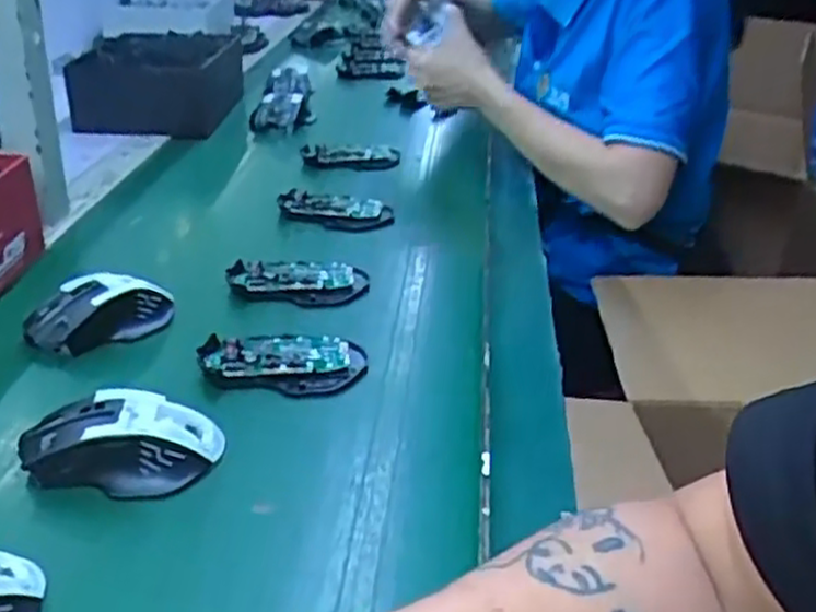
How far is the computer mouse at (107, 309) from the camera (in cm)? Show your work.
Edges: (23, 335), (173, 296)
Real span ≈ 11.6 cm
Apparent span = √((173 − 23)² + (335 − 296)²) = 155 px
Focal length ≈ 840 px
Depth = focal length × real span ÷ apparent span = 840 × 11.6 ÷ 155 = 62.9 cm
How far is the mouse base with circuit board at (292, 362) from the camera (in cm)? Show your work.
Edges: (198, 365), (368, 365)
Real span ≈ 12.0 cm
Apparent span = 368 − 198 = 170 px
Depth = focal length × real span ÷ apparent span = 840 × 12.0 ÷ 170 = 59.3 cm
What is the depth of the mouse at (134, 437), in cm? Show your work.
Edges: (24, 431), (221, 459)
Real span ≈ 11.6 cm
Apparent span = √((221 − 24)² + (459 − 431)²) = 199 px
Depth = focal length × real span ÷ apparent span = 840 × 11.6 ÷ 199 = 49.0 cm
